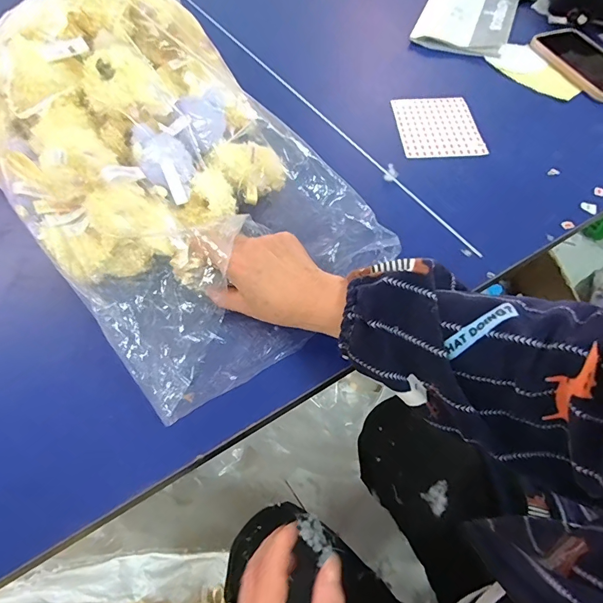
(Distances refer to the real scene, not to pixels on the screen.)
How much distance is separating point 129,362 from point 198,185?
172mm

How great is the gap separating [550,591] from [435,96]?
1.873 feet

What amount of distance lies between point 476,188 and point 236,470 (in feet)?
1.92

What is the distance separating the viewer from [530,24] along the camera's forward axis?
66.4cm

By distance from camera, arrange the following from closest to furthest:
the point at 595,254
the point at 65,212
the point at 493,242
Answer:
the point at 65,212 → the point at 493,242 → the point at 595,254

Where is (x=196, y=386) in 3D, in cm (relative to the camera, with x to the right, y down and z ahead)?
(-8.9, 7.3, 33.8)

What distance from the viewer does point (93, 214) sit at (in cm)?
34.4

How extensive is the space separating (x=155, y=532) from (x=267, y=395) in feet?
0.94

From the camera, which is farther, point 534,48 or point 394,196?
point 534,48

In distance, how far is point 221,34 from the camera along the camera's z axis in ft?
2.17

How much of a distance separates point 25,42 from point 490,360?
17.04 inches

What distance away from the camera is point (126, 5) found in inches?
14.10

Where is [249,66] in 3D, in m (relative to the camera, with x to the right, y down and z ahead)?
(-0.078, -0.343, 0.616)

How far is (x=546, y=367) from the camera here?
26.3cm

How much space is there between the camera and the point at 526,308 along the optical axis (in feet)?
0.95

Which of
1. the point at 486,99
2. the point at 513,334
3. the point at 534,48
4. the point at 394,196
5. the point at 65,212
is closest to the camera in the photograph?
the point at 513,334

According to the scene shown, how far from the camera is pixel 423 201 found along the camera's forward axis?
18.14 inches

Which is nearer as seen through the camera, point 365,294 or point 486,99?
point 365,294

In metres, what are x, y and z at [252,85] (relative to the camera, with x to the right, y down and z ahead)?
(-0.071, -0.304, 0.594)

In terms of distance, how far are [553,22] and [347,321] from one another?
26.91 inches

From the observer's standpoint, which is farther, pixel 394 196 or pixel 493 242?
pixel 394 196

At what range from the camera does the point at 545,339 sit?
0.27 metres

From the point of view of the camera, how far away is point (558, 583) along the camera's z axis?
22.0 cm
